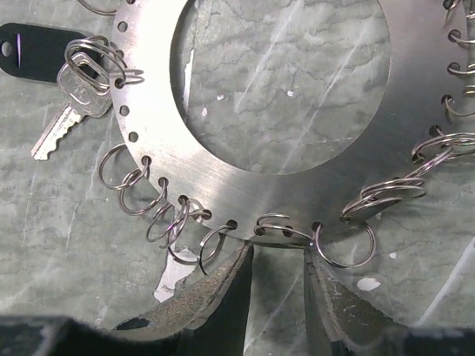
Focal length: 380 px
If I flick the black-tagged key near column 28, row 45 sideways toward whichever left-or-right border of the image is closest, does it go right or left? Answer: Left
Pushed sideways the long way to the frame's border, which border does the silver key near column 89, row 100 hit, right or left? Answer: Right
